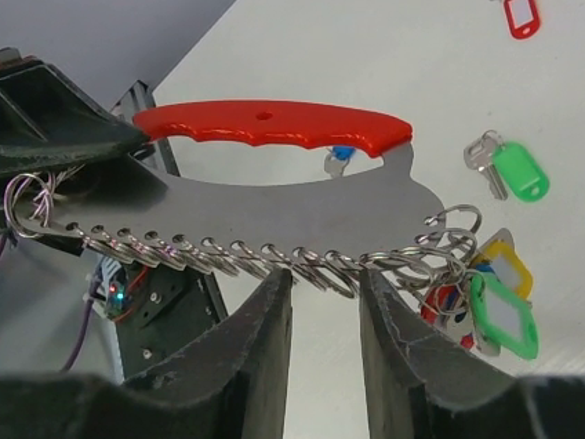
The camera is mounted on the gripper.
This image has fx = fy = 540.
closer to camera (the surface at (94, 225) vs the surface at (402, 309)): surface at (402, 309)
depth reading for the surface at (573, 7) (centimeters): 37
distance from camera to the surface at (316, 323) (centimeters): 40
